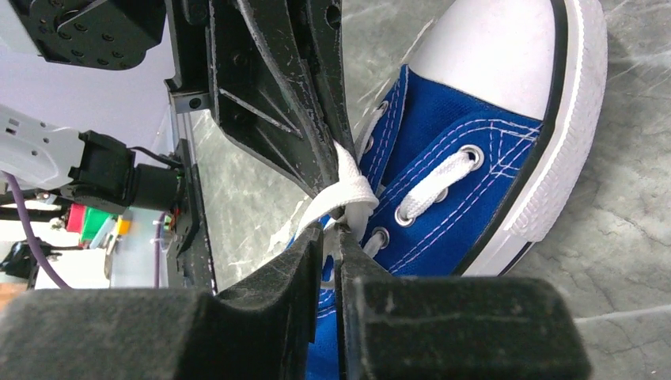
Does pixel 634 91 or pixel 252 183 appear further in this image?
pixel 252 183

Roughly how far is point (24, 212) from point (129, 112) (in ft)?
1.251

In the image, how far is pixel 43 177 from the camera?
0.365 meters

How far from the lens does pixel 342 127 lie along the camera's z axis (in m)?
0.139

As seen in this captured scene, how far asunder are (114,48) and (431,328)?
0.258 meters

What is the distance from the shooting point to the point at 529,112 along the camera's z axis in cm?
11.5

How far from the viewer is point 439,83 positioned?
0.134m

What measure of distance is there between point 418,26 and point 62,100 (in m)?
0.698

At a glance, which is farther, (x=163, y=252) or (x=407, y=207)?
(x=163, y=252)

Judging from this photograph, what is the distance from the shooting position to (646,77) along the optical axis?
0.394 feet

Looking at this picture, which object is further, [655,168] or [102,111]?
[102,111]

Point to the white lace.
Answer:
[349, 194]

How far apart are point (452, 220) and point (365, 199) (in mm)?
33

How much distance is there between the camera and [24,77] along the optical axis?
1.892 feet

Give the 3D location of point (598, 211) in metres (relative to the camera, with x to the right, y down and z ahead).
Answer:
(0.093, 0.008, 0.123)

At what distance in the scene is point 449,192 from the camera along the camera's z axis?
127 millimetres

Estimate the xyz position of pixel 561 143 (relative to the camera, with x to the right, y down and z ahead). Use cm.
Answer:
(7.3, -1.5, 11.2)

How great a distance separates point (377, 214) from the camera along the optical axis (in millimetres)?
144
